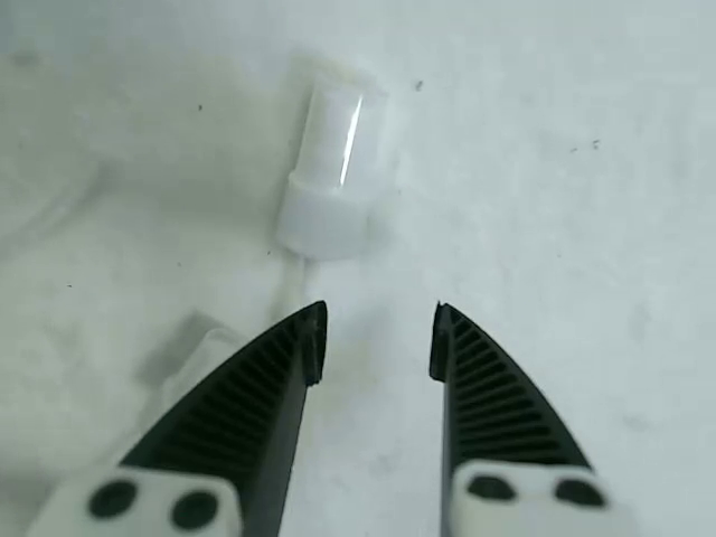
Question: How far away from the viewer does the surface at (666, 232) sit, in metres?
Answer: Its depth is about 0.139 metres.

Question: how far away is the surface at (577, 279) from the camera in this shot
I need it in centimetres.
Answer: Its depth is about 14.7 centimetres.

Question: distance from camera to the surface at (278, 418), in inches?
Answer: It's roughly 3.8 inches from the lens.

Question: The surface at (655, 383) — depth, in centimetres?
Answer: Maybe 16.0 centimetres.

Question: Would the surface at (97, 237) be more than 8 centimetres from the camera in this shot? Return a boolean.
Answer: True

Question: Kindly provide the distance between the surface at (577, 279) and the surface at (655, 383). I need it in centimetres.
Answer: About 4.7 centimetres.

